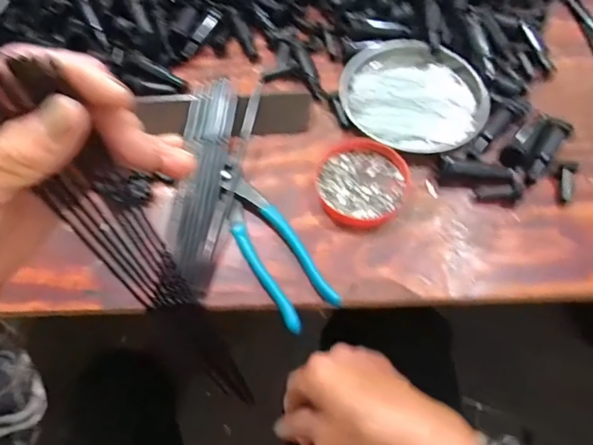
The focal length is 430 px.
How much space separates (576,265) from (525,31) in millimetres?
262

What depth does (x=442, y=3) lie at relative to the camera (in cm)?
43.7

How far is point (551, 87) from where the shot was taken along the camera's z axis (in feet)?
1.48

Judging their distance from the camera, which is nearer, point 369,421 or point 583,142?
point 369,421

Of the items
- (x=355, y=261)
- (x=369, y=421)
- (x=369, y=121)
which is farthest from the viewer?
(x=369, y=121)

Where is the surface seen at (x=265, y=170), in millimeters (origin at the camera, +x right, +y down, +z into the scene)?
(-29, -49, 400)

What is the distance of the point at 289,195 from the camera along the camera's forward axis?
1.268 ft

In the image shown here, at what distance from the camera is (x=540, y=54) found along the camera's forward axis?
17.59 inches

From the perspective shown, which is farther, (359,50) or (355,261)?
(359,50)

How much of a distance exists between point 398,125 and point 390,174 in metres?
0.06

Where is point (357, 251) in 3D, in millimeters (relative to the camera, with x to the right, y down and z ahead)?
(51, 24, 359)

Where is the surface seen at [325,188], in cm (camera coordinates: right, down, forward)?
(2.6, -3.0, 38.2)

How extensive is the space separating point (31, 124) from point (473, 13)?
42.9cm

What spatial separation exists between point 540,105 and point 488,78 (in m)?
0.07

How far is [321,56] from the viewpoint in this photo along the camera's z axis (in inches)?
18.21

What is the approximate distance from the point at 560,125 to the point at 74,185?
0.40 meters

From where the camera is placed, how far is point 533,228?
1.206 ft

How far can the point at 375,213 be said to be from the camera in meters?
0.37

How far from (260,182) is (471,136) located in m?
0.20

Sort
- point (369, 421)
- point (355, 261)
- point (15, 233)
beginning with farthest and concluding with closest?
point (355, 261), point (369, 421), point (15, 233)

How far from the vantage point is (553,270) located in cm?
34.6

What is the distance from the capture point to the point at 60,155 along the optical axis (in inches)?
6.82

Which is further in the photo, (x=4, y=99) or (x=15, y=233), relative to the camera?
(x=15, y=233)
